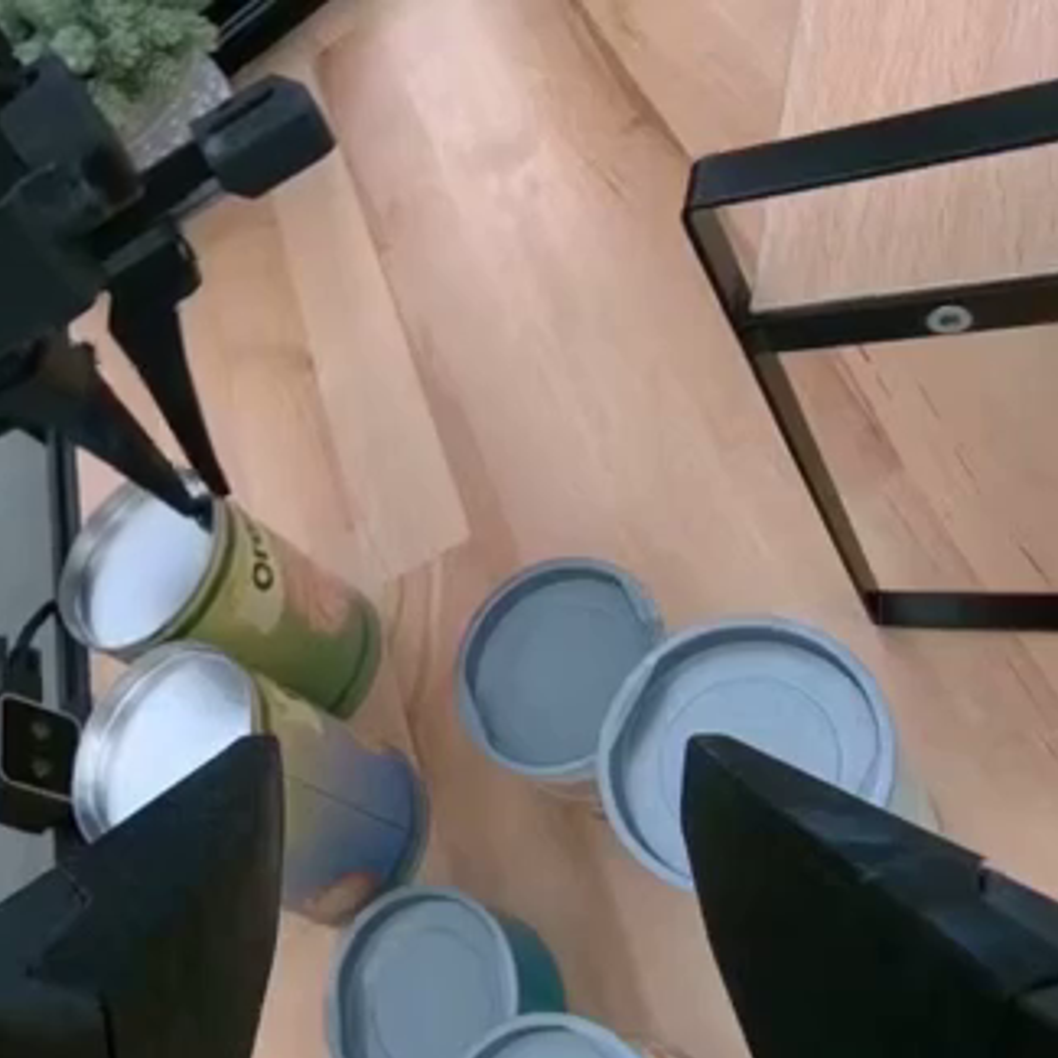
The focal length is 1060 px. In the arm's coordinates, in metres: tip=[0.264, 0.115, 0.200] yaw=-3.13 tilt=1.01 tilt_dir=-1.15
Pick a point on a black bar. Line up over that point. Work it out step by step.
Black bar: pixel (952, 135)
Spot straight below the gripper: (894, 1029)
Offset right in the image ≈ 0.062 m
Offset up in the image ≈ 0.096 m
Image right, in the arm's axes = (cos(yaw), sin(yaw)) = (cos(-3.13), sin(-3.13)) = (-1.000, -0.012)
Image up, in the arm's axes = (-sin(yaw), cos(yaw)) = (0.012, -1.000)
Move = offset right · image right + offset up · image up = 0.062 · (-1.000, -0.012) + 0.096 · (0.012, -1.000) = (-0.061, -0.097) m
Target = tip + move = (0.264, 0.115) + (-0.061, -0.097) = (0.203, 0.018) m
Length of the move = √((-0.061)² + (-0.097)²) = 0.115 m
Already lined up (within 0.02 m)? 0.115 ≥ 0.02, so no
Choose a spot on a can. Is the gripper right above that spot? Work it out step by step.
Can: pixel (164, 581)
Spot straight below the gripper: (894, 1029)
Offset right in the image ≈ -0.170 m
Offset up in the image ≈ 0.134 m
Image right, in the arm's axes = (cos(yaw), sin(yaw)) = (cos(-3.13), sin(-3.13)) = (-1.000, -0.012)
Image up, in the arm's axes = (-sin(yaw), cos(yaw)) = (0.012, -1.000)
Move = offset right · image right + offset up · image up = -0.170 · (-1.000, -0.012) + 0.134 · (0.012, -1.000) = (0.172, -0.132) m
Target = tip + move = (0.264, 0.115) + (0.172, -0.132) = (0.436, -0.017) m
Length of the move = √(0.172² + (-0.132)²) = 0.217 m
Lined up (within 0.02 m)? 0.217 ≥ 0.02, so no
